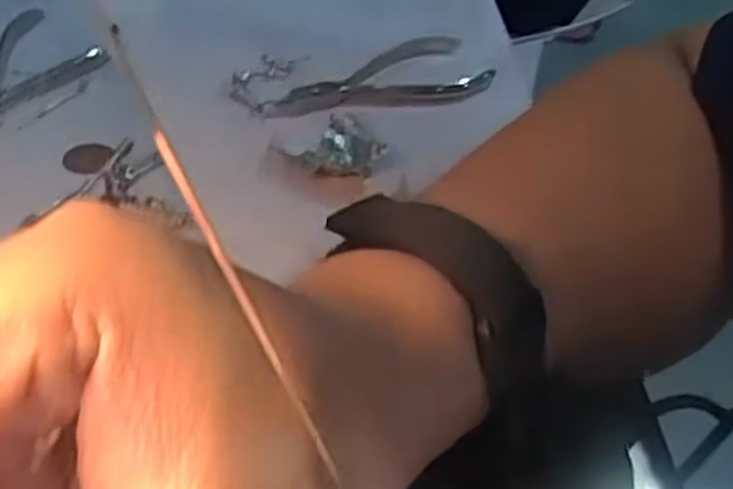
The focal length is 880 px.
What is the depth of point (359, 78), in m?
0.461
